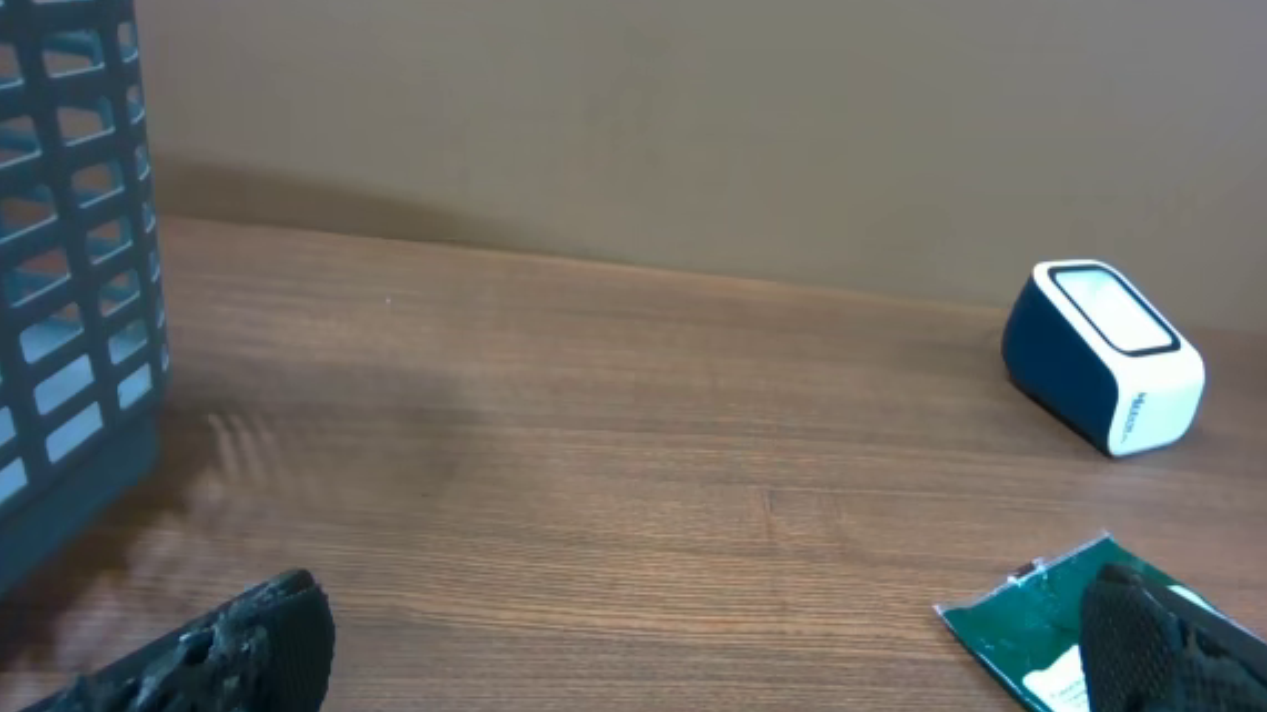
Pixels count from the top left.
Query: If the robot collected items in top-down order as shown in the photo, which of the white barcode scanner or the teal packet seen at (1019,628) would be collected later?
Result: The teal packet
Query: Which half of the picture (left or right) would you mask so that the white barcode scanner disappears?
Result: Right
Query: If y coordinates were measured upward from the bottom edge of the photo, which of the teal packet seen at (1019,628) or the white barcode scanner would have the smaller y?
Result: The teal packet
